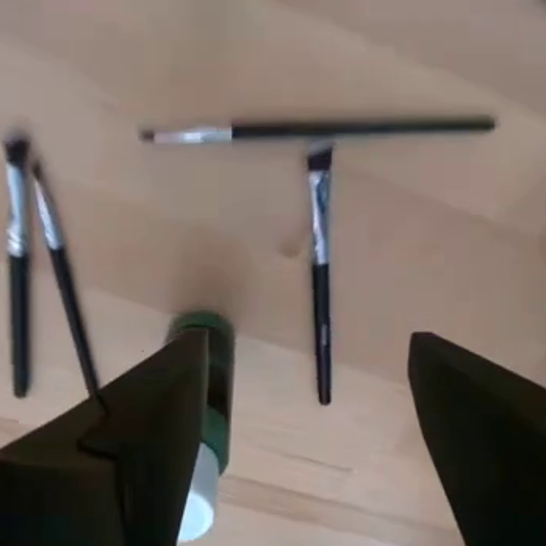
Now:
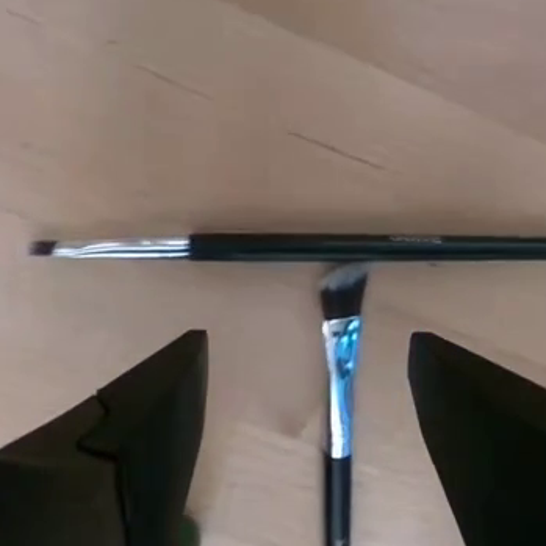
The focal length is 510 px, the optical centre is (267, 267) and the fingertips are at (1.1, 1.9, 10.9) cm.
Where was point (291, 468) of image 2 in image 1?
[292, 279]
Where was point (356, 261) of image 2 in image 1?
[325, 138]
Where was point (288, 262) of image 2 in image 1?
[287, 139]
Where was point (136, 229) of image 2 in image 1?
[201, 124]
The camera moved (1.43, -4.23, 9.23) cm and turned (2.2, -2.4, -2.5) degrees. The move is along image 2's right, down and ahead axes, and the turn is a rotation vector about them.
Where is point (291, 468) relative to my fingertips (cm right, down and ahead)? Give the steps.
Same point in image 1: (292, 279)
Lens distortion: small
With the camera's turn undone = (292, 279) rotated by (-2.2, 2.4, 2.5) degrees = (313, 300)
Disparity in y = 300 - 468 = -168 px
Pixels from centre = 300 - 267 = 33 px
Depth = (focal length * move down - pixels from centre * move ahead) / disparity = (510 * (-4.23) - 33 * 9.23) / (-168) = (-2157.3 - 304.59) / (-168) = -2461.89 / (-168) = 14.7 cm
Right of the camera = (x - centre x) * depth / focal length = (291 - 267) * 14.7 / 510 = 0.7 cm
Down from the camera = (y - centre y) * depth / focal length = (468 - 267) * 14.7 / 510 = 5.8 cm
Offset = (right, down, depth) - fingertips = (0.7, 5.8, 14.7) - (1.1, 1.9, 10.9) = (-0.4, 3.9, 3.8) cm
Would the fingertips close on that exact spot? no
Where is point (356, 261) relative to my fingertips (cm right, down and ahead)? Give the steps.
Same point in image 1: (325, 138)
Lens distortion: small
With the camera's turn undone = (325, 138) rotated by (-2.2, 2.4, 2.5) degrees = (351, 161)
Disparity in y = 161 - 261 = -100 px
Pixels from centre = 161 - 267 = -106 px
Depth = (focal length * move down - pixels from centre * move ahead) / disparity = (510 * (-4.23) - (-106) * 9.23) / (-100) = (-2157.3 - (-978.38)) / (-100) = -1178.92 / (-100) = 11.8 cm
Right of the camera = (x - centre x) * depth / focal length = (356 - 267) * 11.8 / 510 = 2.1 cm
Down from the camera = (y - centre y) * depth / focal length = (261 - 267) * 11.8 / 510 = -0.1 cm
Offset = (right, down, depth) - fingertips = (2.1, -0.1, 11.8) - (1.1, 1.9, 10.9) = (1.0, -2.0, 0.9) cm
Would the fingertips close on that exact spot? no
